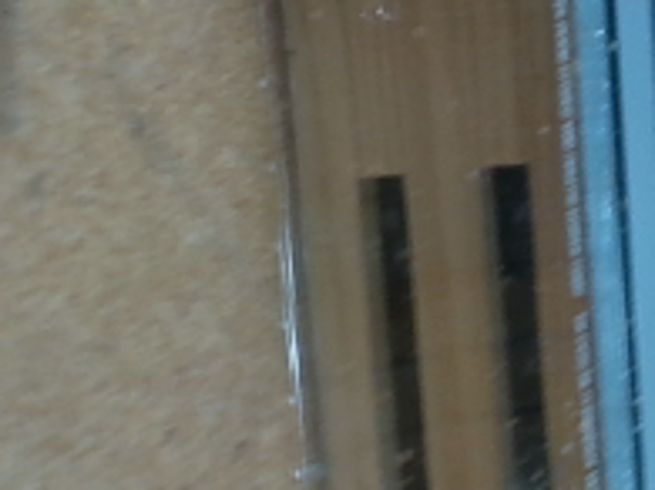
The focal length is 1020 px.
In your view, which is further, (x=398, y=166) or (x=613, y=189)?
(x=398, y=166)

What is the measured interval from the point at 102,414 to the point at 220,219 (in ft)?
0.145

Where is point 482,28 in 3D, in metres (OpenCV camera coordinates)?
(0.028, -0.039, 0.186)

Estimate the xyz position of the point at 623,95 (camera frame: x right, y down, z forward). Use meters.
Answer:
(0.049, -0.025, 0.172)

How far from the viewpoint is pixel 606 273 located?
0.173 metres

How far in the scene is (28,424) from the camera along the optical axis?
146 mm

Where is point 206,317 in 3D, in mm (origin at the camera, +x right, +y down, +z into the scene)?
(-22, 13, 183)

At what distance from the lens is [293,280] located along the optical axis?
0.206 metres

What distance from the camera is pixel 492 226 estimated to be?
0.189 m

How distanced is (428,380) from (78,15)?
0.095 meters

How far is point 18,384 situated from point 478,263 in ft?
0.286

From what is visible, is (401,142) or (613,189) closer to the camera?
(613,189)

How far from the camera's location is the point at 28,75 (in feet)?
0.486

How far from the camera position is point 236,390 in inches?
7.48

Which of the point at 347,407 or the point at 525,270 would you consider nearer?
the point at 525,270

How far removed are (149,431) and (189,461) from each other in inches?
0.49

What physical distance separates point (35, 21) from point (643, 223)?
0.104 metres

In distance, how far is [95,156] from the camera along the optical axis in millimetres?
159

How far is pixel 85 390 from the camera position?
0.156 metres

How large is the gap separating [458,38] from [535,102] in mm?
20

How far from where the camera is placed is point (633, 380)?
17.5 cm
